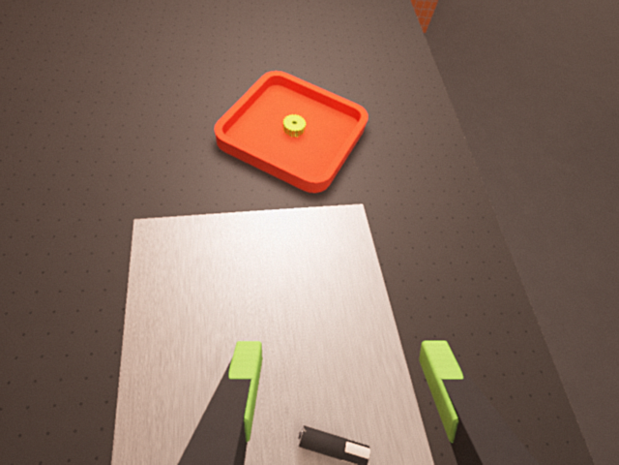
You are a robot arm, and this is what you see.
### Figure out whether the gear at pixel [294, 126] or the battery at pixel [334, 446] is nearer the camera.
battery

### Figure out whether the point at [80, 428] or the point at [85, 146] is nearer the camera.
point at [80, 428]

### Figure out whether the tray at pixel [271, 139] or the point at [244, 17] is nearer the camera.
tray at pixel [271, 139]

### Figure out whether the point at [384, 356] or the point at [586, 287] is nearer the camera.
point at [384, 356]

